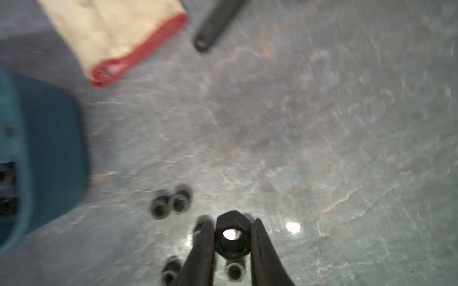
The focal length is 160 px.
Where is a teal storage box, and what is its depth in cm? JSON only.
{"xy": [43, 165], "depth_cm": 14.1}
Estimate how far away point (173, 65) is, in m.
0.18
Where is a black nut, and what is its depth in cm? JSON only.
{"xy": [159, 210], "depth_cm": 18.3}
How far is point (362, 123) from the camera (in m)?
0.17
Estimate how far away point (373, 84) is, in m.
0.17
